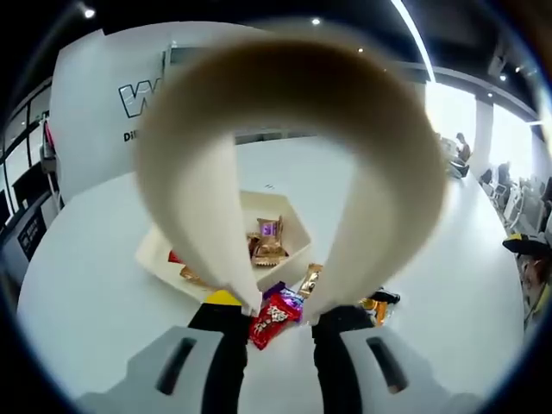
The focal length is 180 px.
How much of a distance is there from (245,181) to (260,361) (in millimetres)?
365

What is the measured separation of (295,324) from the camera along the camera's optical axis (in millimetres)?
130

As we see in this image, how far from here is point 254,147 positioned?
0.779 meters

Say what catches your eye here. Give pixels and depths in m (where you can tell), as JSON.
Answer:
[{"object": "white table", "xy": [86, 302]}, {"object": "wrapped candies", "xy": [278, 313], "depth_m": 0.128}, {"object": "shallow container", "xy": [297, 225], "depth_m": 0.207}]

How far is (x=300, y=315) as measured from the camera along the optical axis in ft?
0.424

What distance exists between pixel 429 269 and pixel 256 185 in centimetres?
35.3

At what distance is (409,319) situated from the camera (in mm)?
116

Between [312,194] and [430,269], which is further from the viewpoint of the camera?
[312,194]

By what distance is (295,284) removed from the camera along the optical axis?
163 mm

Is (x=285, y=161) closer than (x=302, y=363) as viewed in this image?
No

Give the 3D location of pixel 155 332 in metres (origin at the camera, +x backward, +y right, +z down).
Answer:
(-0.106, -0.112, 0.113)

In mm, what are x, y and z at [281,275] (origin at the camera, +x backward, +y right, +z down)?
(-159, 2, 62)

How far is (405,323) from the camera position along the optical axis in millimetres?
114

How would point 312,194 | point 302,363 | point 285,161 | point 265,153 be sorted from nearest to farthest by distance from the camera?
point 302,363, point 312,194, point 285,161, point 265,153

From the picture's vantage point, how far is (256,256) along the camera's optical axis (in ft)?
0.594

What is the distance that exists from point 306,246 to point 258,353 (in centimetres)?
10.7

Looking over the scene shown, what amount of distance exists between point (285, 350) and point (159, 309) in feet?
0.405

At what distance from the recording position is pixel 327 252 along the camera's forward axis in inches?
8.23
